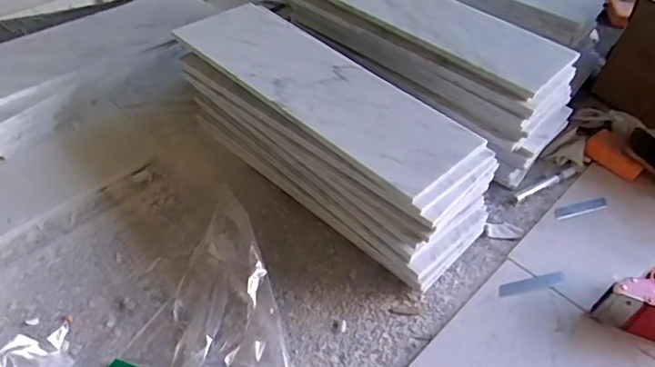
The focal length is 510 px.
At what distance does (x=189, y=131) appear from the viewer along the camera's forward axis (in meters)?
0.854

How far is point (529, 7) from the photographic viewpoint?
35.08 inches

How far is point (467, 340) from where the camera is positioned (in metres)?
0.605

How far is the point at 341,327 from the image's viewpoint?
61.6 centimetres

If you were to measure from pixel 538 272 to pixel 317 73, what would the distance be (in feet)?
1.320

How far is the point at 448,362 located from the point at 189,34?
58.1 centimetres

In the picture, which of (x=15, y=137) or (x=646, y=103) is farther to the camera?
(x=646, y=103)

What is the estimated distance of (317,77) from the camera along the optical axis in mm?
700

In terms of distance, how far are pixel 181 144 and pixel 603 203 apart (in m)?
0.679

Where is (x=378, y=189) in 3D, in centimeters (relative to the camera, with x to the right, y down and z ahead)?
(6.0, 0.7, 59.2)

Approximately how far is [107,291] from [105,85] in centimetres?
38.9

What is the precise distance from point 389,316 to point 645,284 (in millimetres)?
306

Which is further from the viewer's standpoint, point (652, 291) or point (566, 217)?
point (566, 217)

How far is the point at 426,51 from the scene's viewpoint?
0.733m

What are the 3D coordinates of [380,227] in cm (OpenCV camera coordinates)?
(6.5, 5.4, 62.1)

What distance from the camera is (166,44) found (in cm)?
90.0

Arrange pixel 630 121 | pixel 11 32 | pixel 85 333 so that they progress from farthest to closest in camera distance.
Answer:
1. pixel 11 32
2. pixel 630 121
3. pixel 85 333

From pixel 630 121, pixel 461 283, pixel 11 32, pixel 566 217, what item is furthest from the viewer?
pixel 11 32

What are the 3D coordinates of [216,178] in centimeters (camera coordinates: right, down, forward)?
(-17.1, -0.8, 78.4)

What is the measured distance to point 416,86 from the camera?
2.530 ft

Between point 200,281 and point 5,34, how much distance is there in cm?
101.2

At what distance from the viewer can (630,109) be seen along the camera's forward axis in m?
0.865

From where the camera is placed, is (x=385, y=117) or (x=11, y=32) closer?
(x=385, y=117)
